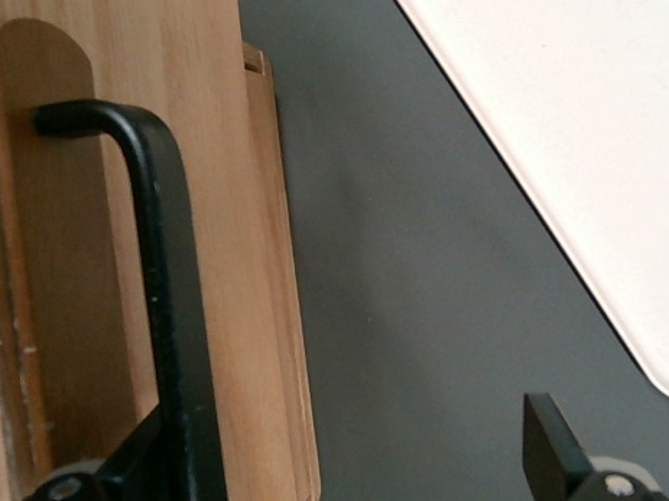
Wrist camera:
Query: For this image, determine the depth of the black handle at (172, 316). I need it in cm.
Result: 12.8 cm.
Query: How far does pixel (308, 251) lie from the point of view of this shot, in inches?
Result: 16.7 in.
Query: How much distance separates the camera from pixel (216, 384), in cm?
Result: 20.4 cm.
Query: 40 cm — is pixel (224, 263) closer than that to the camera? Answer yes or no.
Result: Yes.
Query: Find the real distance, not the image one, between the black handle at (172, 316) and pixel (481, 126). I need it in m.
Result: 0.279 m.
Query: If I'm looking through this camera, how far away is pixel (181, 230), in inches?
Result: 5.4 in.
